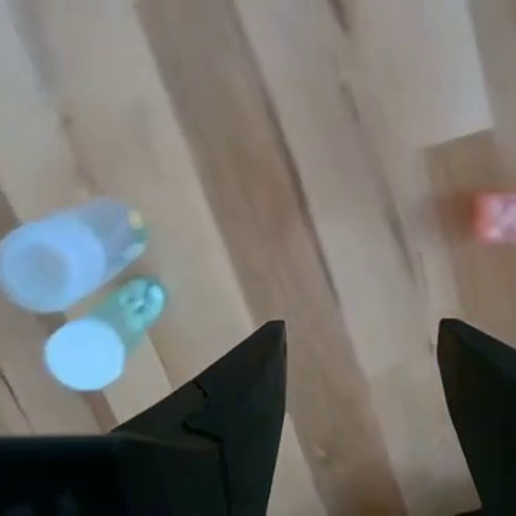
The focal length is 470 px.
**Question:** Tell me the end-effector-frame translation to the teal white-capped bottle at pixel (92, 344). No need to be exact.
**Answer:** left: 10 centimeters, then down: 3 centimeters, then forward: 5 centimeters

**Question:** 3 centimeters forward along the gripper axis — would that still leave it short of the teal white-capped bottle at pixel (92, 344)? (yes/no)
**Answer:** yes

